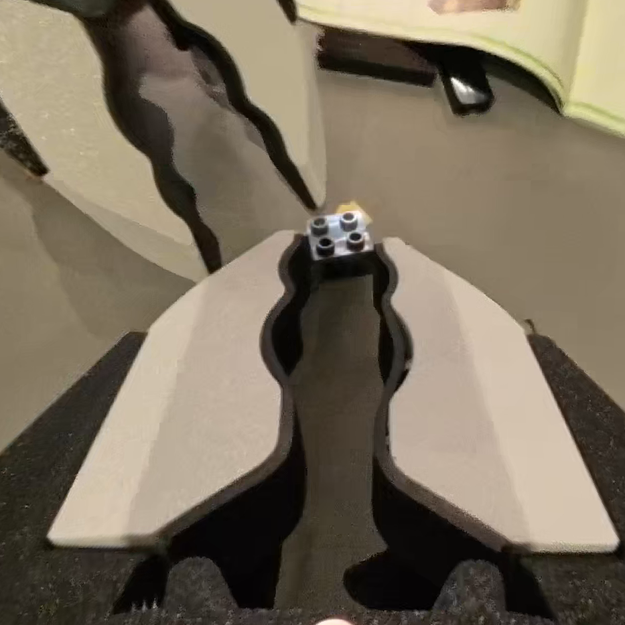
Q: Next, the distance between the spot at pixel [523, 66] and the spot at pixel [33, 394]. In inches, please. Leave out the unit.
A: 8.4
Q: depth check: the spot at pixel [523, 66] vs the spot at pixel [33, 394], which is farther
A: spot at pixel [523, 66]
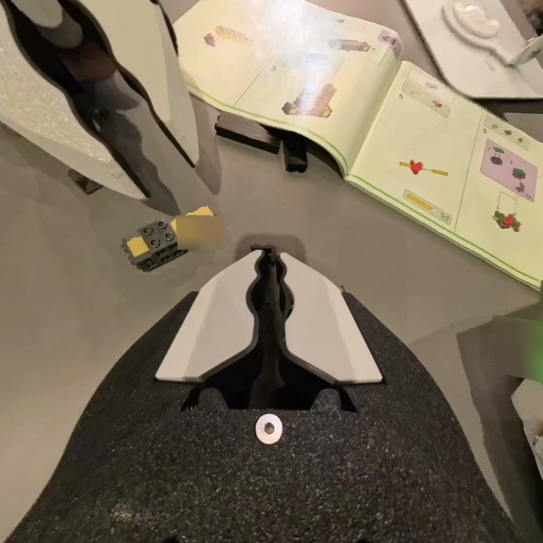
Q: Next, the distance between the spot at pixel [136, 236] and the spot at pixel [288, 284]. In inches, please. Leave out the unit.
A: 4.1
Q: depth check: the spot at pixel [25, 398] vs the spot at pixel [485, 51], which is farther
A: spot at pixel [485, 51]
